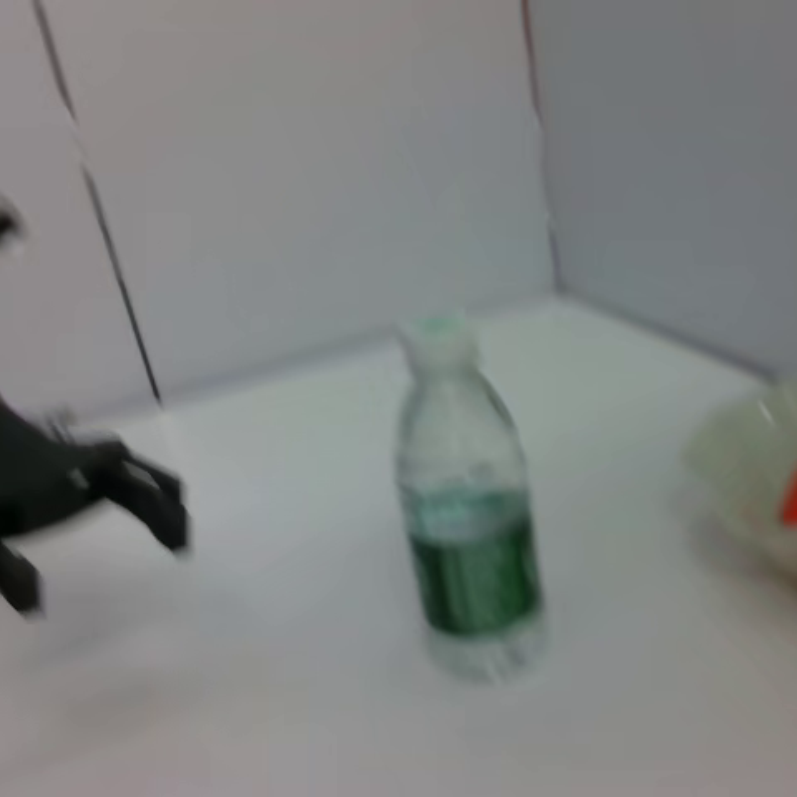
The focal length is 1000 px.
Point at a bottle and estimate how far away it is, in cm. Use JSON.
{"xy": [462, 472], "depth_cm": 43.4}
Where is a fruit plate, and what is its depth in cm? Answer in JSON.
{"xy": [748, 452], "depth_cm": 57.4}
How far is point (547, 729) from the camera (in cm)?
44.1
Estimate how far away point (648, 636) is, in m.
0.490
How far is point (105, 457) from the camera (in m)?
0.461
